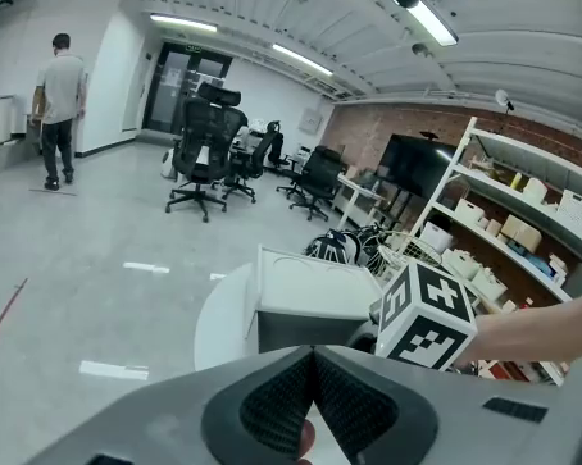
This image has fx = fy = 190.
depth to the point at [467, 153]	1.69 m.
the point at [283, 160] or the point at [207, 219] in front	The point at [207, 219].
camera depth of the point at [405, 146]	2.18 m.
